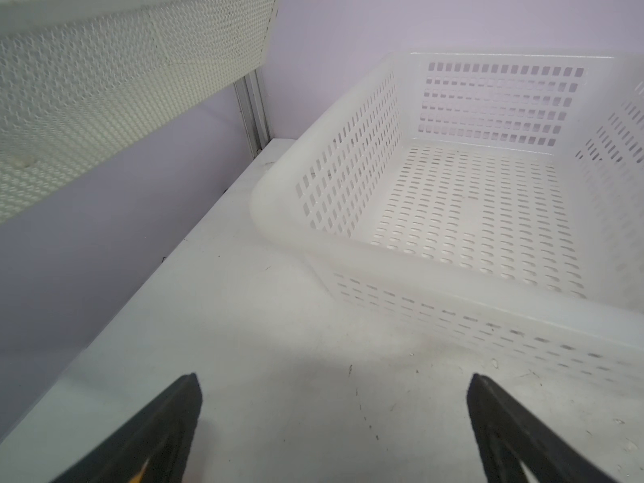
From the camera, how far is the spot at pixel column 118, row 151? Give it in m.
Approximately 0.143 m.
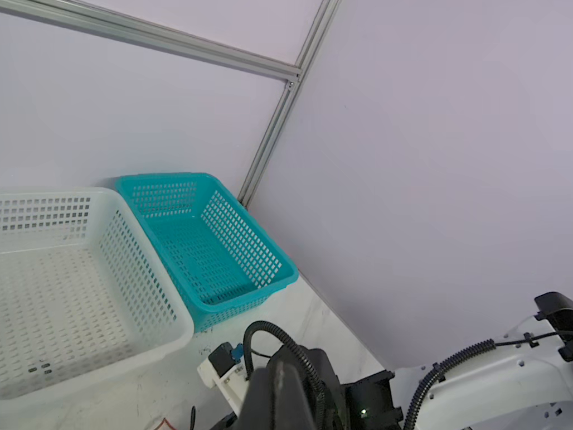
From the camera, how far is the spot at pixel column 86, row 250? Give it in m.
Approximately 0.703 m.
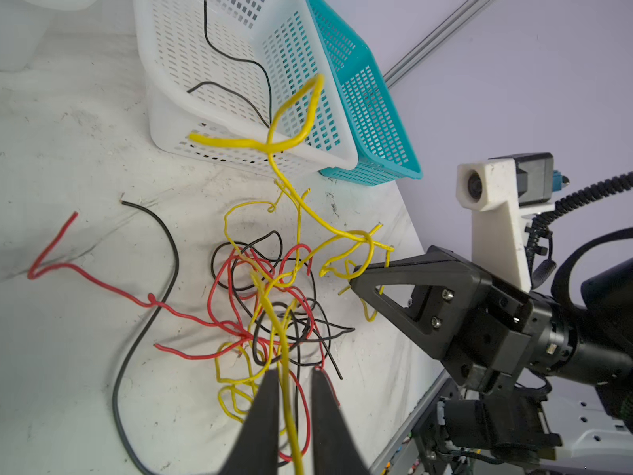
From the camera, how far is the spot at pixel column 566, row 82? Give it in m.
Approximately 0.601 m.
